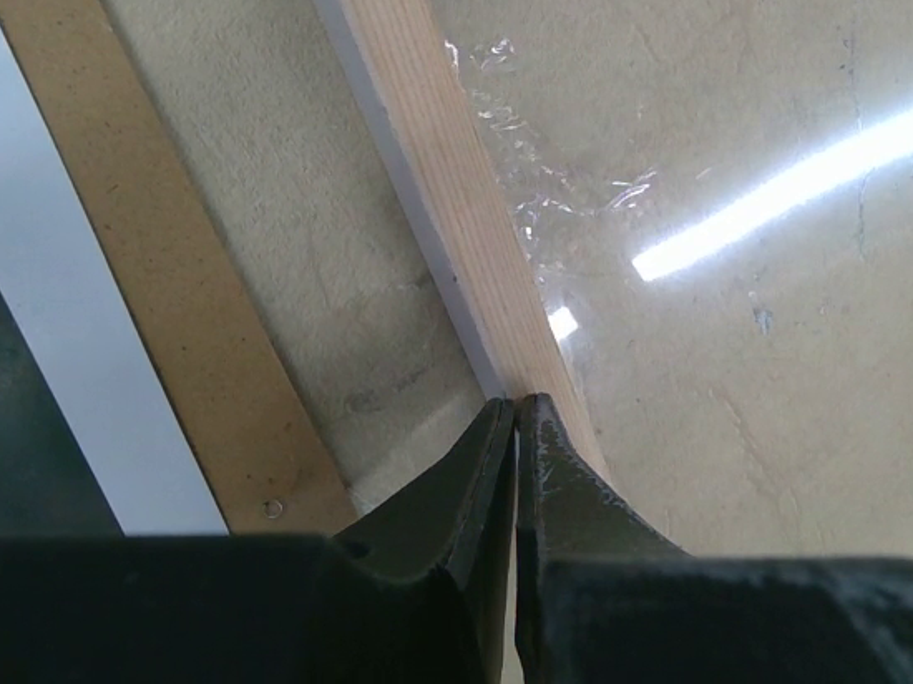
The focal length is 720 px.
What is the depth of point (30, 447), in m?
0.12
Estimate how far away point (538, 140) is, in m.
0.16
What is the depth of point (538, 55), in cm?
15.6
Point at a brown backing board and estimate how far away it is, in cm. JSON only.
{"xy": [261, 455], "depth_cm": 14.3}
